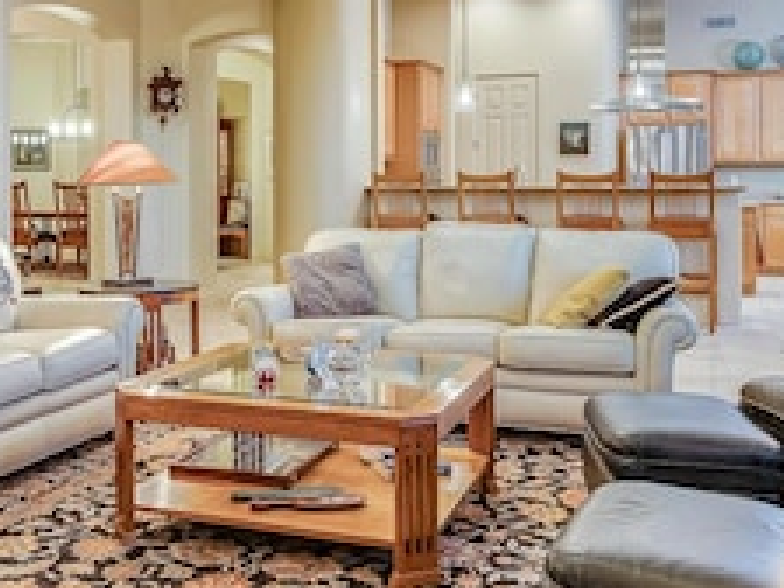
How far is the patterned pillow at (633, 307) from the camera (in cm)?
443.4
